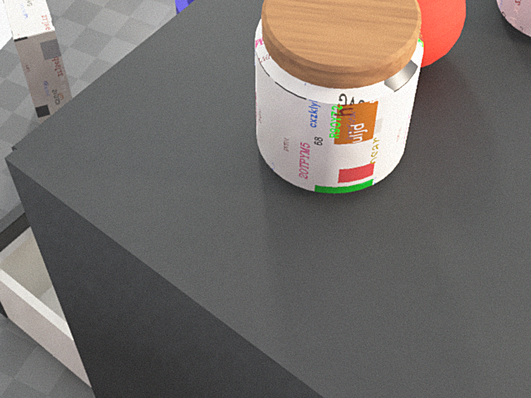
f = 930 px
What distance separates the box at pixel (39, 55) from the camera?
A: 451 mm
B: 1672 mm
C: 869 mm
C

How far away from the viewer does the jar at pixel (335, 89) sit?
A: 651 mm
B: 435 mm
B

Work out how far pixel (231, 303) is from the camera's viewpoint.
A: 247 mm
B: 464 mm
B

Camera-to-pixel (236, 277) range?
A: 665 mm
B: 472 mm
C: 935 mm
B

